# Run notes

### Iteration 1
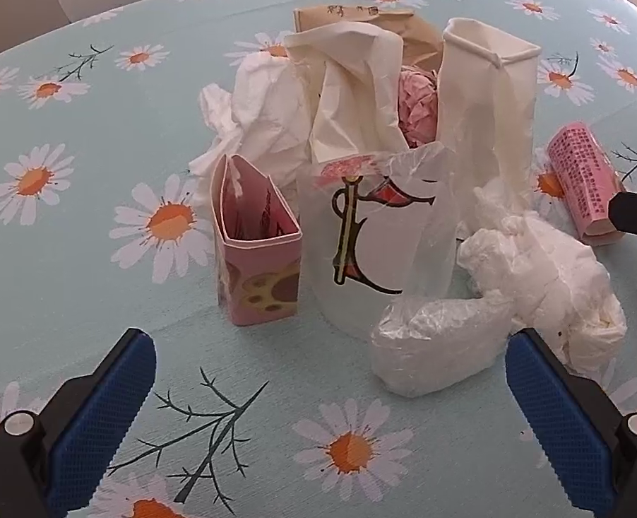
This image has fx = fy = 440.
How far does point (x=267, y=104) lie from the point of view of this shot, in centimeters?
Roughly 15.7 centimeters
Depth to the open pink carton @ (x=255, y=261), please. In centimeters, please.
Roughly 13.1 centimeters
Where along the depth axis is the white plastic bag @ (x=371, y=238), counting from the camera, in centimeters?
Roughly 13.9 centimeters

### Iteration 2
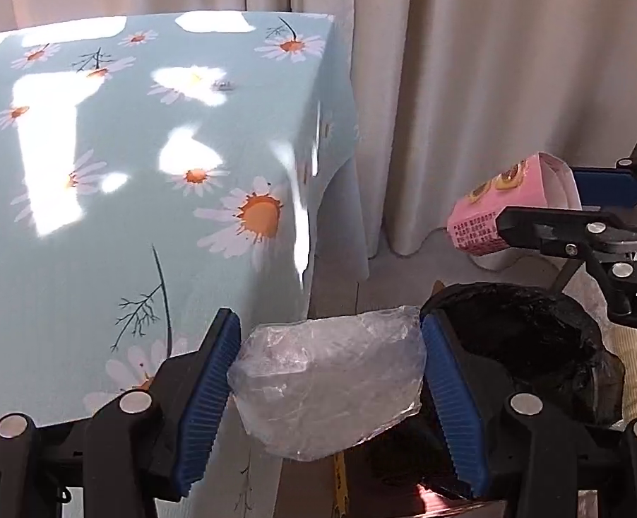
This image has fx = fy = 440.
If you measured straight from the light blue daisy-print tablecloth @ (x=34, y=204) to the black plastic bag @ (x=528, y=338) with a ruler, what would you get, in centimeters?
Roughly 56.5 centimeters
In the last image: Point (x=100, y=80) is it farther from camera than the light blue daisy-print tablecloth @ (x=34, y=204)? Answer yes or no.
Yes

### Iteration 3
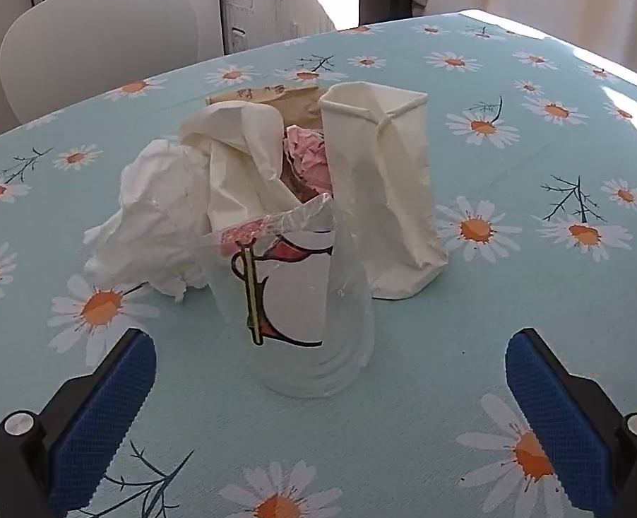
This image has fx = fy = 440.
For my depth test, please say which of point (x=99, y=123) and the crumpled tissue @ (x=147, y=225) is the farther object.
Point (x=99, y=123)
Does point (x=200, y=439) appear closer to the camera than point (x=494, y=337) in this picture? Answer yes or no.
Yes
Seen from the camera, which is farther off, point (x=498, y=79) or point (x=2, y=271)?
Point (x=498, y=79)
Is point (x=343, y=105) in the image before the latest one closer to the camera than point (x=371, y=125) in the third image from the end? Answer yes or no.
No

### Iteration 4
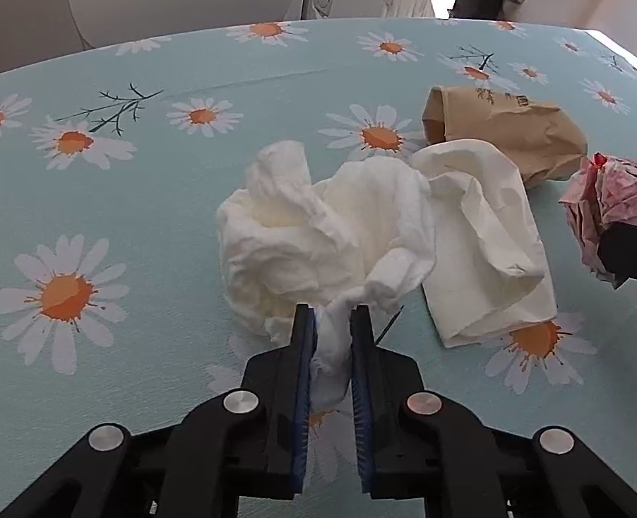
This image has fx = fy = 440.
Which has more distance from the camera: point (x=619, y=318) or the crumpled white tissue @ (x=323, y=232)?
Point (x=619, y=318)

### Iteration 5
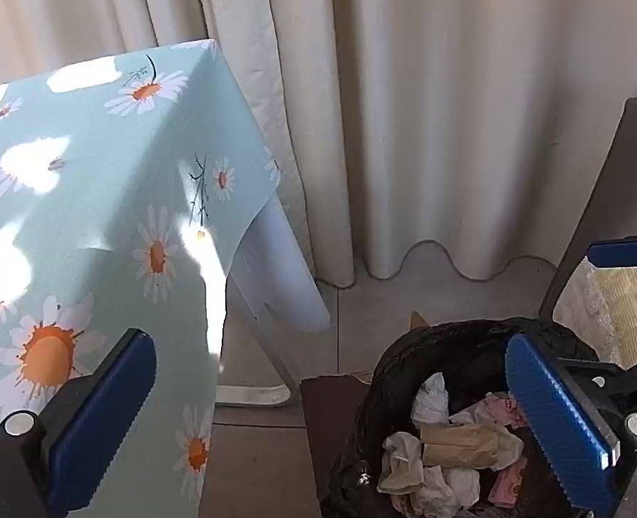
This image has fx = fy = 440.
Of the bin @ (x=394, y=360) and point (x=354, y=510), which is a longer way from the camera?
The bin @ (x=394, y=360)
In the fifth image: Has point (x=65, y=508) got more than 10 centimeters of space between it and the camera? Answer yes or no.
No
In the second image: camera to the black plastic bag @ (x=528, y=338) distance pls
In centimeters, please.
Roughly 53.1 centimeters
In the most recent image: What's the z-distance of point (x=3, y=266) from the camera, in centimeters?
Roughly 17.5 centimeters
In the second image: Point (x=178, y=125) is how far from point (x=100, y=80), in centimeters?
Roughly 12.2 centimeters
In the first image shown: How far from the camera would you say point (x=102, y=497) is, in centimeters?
Roughly 13.0 centimeters
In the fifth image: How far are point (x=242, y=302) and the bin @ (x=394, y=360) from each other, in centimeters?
Roughly 22.6 centimeters
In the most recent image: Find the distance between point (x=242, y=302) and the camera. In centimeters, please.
Roughly 55.3 centimeters
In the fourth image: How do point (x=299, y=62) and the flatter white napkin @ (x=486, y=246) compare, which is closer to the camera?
The flatter white napkin @ (x=486, y=246)
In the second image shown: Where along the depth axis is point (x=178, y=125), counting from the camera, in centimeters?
Roughly 26.7 centimeters
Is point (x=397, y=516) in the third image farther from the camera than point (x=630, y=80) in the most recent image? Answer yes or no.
No
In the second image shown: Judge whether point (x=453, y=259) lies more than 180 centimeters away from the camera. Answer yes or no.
No
